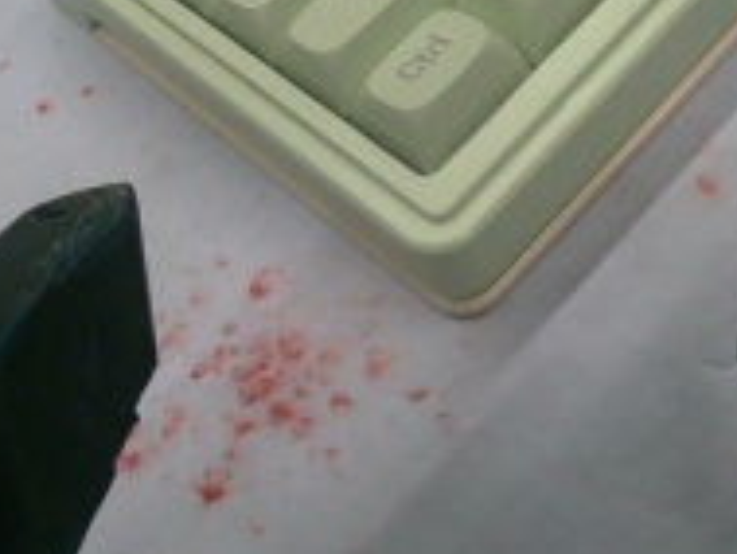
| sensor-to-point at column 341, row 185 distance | 5 in |
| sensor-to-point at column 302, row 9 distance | 6 in |
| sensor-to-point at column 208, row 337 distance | 6 in |
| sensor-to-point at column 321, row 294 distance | 6 in |
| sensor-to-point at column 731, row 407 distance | 4 in |
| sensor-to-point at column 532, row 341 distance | 5 in |
